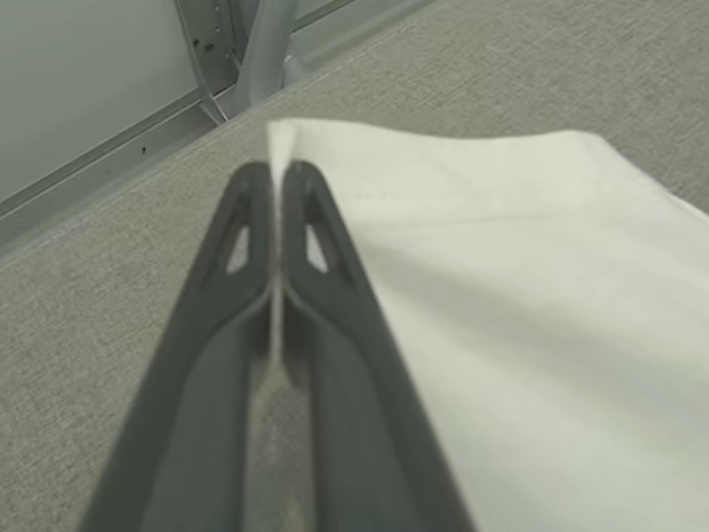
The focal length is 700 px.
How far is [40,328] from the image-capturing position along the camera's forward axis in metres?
0.229

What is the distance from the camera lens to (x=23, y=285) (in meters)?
0.238

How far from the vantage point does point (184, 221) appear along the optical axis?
9.83 inches

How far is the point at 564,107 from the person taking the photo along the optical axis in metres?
0.275

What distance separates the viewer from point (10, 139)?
445mm

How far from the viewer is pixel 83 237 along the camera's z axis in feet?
0.809

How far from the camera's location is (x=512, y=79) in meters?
0.287

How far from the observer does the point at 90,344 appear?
0.734ft
